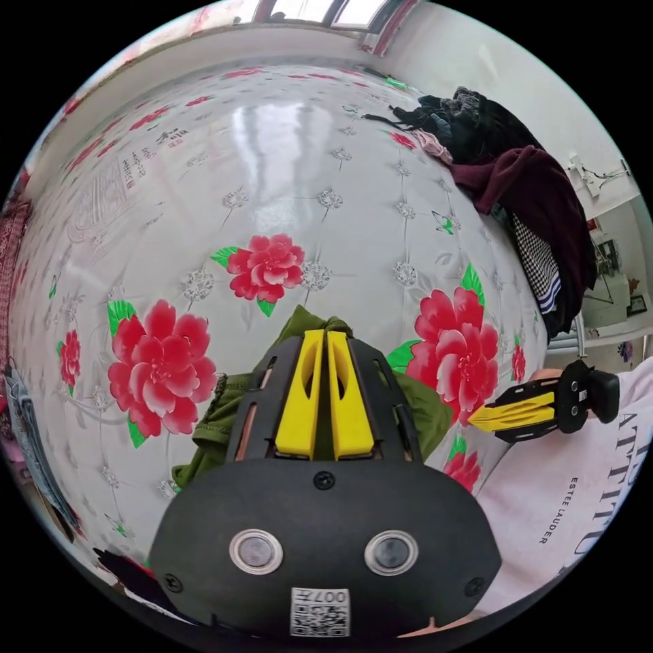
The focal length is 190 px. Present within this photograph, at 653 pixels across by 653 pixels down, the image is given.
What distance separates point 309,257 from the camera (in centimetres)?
20.6

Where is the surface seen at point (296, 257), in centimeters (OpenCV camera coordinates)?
(-3.7, -8.2, 20.2)

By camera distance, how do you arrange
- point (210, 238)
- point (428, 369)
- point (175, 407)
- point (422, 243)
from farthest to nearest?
point (422, 243) > point (428, 369) > point (210, 238) > point (175, 407)

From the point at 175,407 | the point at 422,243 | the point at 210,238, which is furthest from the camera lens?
the point at 422,243

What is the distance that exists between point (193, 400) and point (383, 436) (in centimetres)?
18.4

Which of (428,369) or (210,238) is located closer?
(210,238)

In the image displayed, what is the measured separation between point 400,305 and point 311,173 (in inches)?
9.25

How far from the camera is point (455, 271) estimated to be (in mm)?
258

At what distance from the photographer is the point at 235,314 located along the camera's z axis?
17.8 centimetres

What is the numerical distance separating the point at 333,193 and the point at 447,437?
14.94 inches

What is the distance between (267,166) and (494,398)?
526 millimetres

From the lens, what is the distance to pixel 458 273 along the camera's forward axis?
26.0cm

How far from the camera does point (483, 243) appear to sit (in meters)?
0.30

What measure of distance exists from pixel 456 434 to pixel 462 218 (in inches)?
16.02

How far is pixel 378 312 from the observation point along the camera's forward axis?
215 millimetres

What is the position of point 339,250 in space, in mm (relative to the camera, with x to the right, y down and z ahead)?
(12, -96, 216)

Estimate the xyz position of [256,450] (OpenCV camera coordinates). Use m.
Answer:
(-0.026, 0.042, 0.057)

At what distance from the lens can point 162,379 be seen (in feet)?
0.49

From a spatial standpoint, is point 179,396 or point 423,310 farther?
point 423,310

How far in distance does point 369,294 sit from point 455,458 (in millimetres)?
277

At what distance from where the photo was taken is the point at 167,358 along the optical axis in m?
0.15

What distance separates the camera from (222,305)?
177mm

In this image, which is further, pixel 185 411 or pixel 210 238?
pixel 210 238
